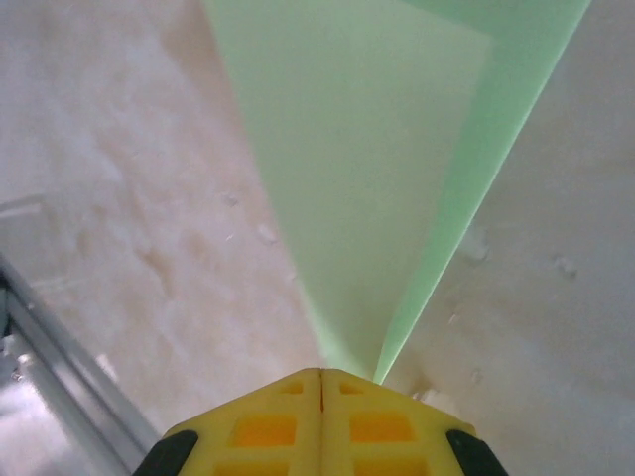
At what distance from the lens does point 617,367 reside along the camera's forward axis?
0.066 metres

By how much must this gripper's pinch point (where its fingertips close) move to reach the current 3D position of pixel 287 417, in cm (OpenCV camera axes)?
(-0.6, -0.4, -2.3)

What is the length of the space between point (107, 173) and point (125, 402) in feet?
0.373

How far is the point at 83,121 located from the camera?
15.9 centimetres

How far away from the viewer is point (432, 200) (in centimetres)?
7.9

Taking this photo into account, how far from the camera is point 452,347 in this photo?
8.3 centimetres

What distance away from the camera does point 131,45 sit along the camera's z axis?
129mm

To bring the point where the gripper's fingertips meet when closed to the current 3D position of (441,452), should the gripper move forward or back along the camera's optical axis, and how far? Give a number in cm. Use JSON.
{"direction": "back", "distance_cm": 3.6}

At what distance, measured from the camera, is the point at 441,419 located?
0.067 m

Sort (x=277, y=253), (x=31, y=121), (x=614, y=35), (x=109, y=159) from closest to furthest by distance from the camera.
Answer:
(x=614, y=35)
(x=277, y=253)
(x=109, y=159)
(x=31, y=121)

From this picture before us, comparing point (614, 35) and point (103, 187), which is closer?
point (614, 35)

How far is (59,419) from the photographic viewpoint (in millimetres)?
262

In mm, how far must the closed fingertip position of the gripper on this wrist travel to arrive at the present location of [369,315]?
21

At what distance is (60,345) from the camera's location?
9.27 inches

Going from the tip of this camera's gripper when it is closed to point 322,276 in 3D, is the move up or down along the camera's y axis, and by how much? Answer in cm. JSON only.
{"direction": "up", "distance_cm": 2.7}

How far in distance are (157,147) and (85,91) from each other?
0.051 metres

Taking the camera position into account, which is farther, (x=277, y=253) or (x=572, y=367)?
(x=277, y=253)

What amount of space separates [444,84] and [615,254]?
4.1 cm

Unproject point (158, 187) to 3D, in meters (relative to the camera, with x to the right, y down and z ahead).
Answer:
(-0.056, -0.019, 0.136)

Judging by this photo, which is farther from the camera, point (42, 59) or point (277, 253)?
point (42, 59)

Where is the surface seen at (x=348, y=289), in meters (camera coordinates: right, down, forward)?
(0.008, 0.011, 0.096)

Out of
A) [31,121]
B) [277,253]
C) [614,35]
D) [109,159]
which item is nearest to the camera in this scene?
[614,35]

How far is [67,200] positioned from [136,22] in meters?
0.099

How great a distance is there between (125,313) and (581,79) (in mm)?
178

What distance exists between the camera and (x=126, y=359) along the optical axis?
18.2cm

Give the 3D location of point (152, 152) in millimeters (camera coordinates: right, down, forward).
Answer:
(-57, -31, 134)

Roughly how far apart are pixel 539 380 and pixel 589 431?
1.1 centimetres
